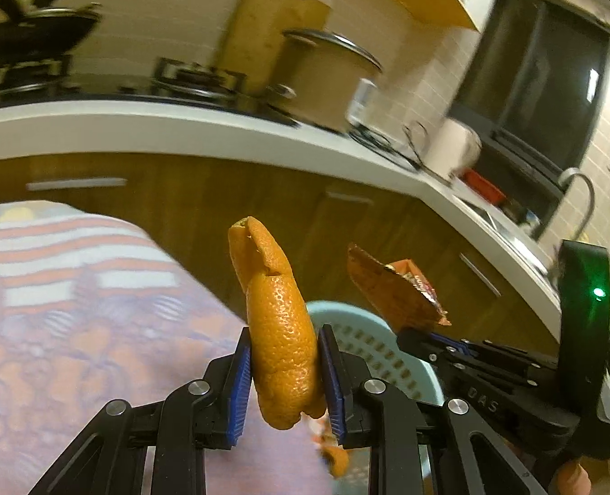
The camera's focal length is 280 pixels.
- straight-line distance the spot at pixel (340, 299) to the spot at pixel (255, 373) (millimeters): 826
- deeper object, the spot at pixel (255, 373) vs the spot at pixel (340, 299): spot at pixel (340, 299)
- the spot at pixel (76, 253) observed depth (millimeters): 193
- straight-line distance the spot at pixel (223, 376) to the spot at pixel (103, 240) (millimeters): 226
